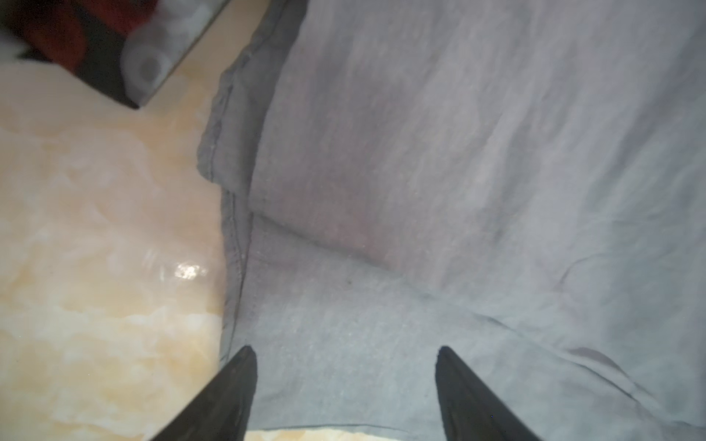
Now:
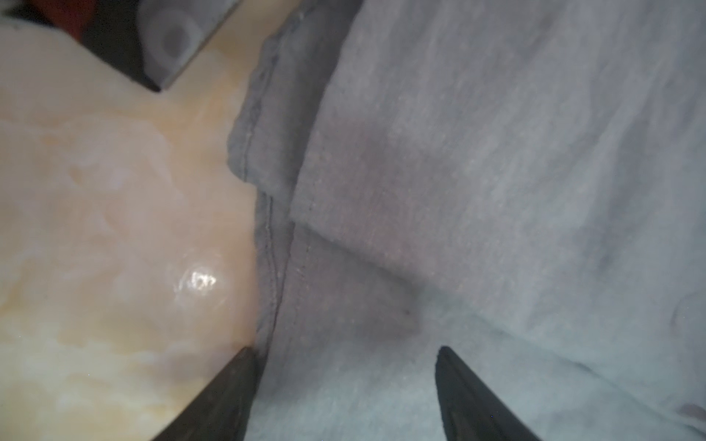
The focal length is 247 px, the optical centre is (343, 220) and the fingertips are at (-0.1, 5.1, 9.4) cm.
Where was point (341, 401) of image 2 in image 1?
[300, 357]
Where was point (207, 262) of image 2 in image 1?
[184, 243]
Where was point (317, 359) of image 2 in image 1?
[277, 322]
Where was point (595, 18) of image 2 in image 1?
[474, 53]
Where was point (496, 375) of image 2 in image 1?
[425, 330]
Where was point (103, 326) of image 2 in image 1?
[100, 295]
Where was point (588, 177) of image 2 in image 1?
[484, 170]
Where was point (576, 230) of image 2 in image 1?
[478, 211]
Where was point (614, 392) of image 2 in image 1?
[520, 340]
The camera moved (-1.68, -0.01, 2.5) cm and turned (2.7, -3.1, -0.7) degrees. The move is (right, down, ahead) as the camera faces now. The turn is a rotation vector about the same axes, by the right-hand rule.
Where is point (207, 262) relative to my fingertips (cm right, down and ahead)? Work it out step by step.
Same point in image 1: (184, 243)
Lens distortion: small
Corrected for the turn = (184, 243) rotated by (-2.7, 3.1, 0.7) degrees = (201, 252)
Shift in y = 252 - 262 = -10 px
Pixels from centre = 252 - 220 = 32 px
Depth = (focal length · move down - pixels from centre · move ahead) / shift = (247 · (-0.01) - 32 · 2.5) / (-10) = (-2.47 - 80) / (-10) = -82.47 / (-10) = 8.2 cm
Right of the camera = (x - centre x) · depth / focal length = (207 - 343) · 8.2 / 247 = -4.5 cm
Down from the camera = (y - centre y) · depth / focal length = (262 - 220) · 8.2 / 247 = 1.4 cm
From the fingertips = (right, down, depth) - fingertips = (-4.5, 1.4, 8.2) - (-0.1, 5.1, 9.4) = (-4.4, -3.7, -1.2) cm
If I closed now, would that point be between the fingertips? no
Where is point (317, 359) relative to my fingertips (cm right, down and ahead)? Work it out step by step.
Same point in image 1: (277, 322)
Lens distortion: small
Corrected for the turn = (277, 322) rotated by (-2.7, 3.1, 0.7) degrees = (289, 334)
Shift in x = 289 - 317 = -28 px
Pixels from centre = 289 - 343 = -54 px
Depth = (focal length · move right - pixels from centre · move ahead) / shift = (247 · (-1.68) - (-54) · 2.5) / (-28) = (-414.96 - (-135)) / (-28) = -279.96 / (-28) = 10.0 cm
Right of the camera ≈ -1.1 cm
Down from the camera ≈ 5.3 cm
From the fingertips = (right, down, depth) - fingertips = (-1.1, 5.3, 10.0) - (-0.1, 5.1, 9.4) = (-1.0, 0.2, 0.6) cm
If I closed now, would that point be between the fingertips? yes
